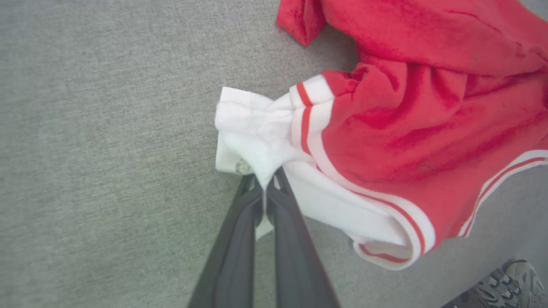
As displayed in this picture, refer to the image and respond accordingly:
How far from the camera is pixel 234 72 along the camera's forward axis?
0.132 meters

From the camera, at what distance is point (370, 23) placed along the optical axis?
0.343ft

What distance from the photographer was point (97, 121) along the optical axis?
11.4cm

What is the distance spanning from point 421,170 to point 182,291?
166 millimetres

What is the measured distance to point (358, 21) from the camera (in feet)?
0.346

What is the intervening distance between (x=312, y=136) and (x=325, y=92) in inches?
1.00

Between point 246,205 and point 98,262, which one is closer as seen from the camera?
point 246,205

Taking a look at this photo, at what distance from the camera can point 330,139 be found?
12.4cm

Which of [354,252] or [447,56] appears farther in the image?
[354,252]

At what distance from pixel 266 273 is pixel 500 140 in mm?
198

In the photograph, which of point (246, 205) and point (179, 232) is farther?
point (179, 232)

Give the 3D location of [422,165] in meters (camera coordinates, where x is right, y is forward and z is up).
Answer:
(0.101, 0.137, -0.012)

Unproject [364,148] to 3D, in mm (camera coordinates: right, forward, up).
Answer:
(56, 127, -1)

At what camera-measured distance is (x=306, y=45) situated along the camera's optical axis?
0.470 feet

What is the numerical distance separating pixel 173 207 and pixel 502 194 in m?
0.269

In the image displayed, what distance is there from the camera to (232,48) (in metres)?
0.135

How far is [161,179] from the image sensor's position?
11.7 centimetres
